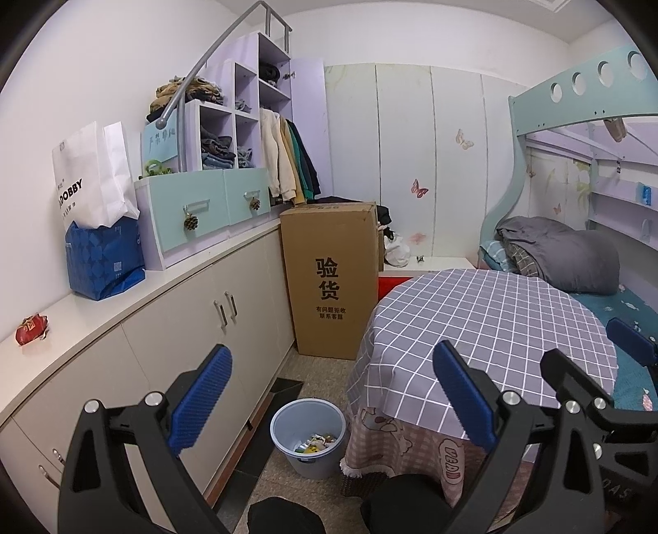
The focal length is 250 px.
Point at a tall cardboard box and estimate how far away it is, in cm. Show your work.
Pixel: (333, 279)
Edges: (287, 284), (377, 278)
Apparent size = sqrt((377 - 287)^2 + (284 - 278)^2) = 90 px
Real size ≈ 45.6 cm
Depth = focal length * real size / apparent size = 250 * 45.6 / 90 = 126.7 cm
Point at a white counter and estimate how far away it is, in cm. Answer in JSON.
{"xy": [123, 300], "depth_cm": 46.7}
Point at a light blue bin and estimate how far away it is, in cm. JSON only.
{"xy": [309, 438], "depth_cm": 85.2}
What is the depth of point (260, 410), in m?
1.026
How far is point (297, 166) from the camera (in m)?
1.317
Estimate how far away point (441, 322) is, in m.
0.448
